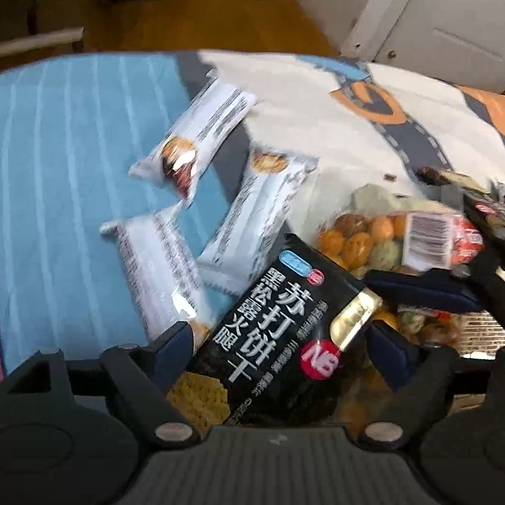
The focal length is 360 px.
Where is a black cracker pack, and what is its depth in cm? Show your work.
Location: (282, 327)
Edge pixels: (234, 305), (340, 386)
Size in the image = √((340 - 234)² + (386 - 305)²) = 133 px
Physical size ≈ 5.9 cm
Depth = focal length · physical size / size in the image = 360 · 5.9 / 133 = 16.0 cm
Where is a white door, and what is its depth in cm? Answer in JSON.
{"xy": [454, 11], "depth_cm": 98.0}
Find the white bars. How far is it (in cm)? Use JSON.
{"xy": [195, 140], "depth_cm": 21.2}
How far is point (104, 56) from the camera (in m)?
0.255
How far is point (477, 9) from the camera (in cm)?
96.7
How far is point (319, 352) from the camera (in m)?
0.150
